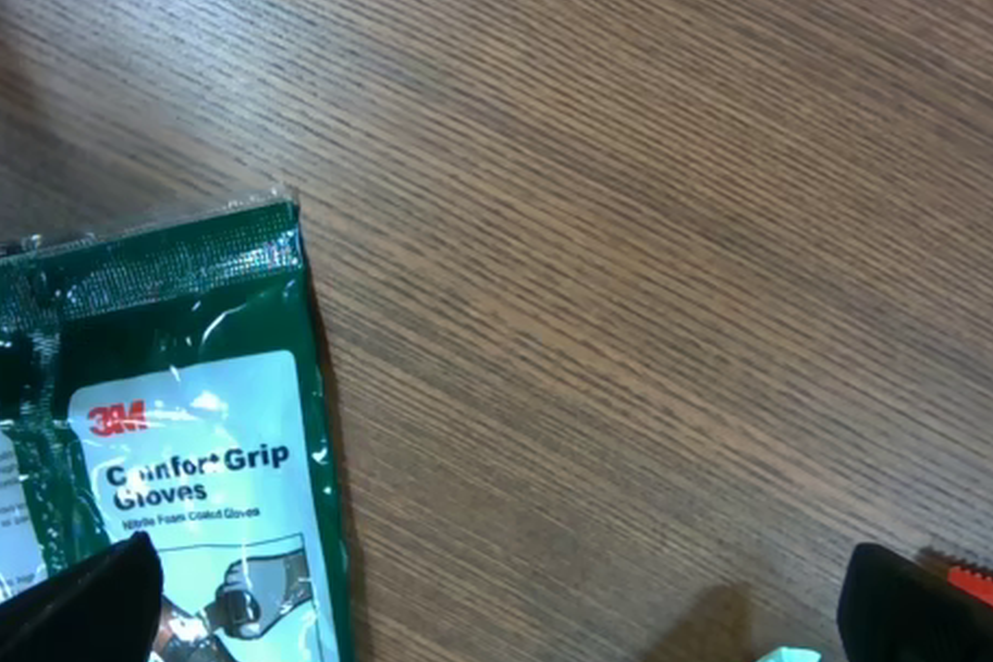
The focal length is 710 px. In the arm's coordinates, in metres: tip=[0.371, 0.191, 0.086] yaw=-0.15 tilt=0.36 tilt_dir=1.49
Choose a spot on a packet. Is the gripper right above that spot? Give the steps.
Packet: pixel (79, 382)
Spot straight below the gripper: (511, 424)
Gap right in the image: about -0.114 m
Gap up in the image: about 0.011 m
Image right, in the arm's axes = (cos(yaw), sin(yaw)) = (cos(-0.15), sin(-0.15)) = (0.989, -0.149)
Image up, in the arm's axes = (-sin(yaw), cos(yaw)) = (0.149, 0.989)
Move = gap right * image right + gap up * image up = -0.114 * (0.989, -0.149) + 0.011 * (0.149, 0.989) = (-0.111, 0.028) m
New position = tip + move = (0.371, 0.191) + (-0.111, 0.028) = (0.260, 0.219) m
Length of the move = sqrt((-0.111)^2 + 0.028^2) = 0.114 m
Lined up (within 0.02 m)? 0.114 >= 0.02, so no
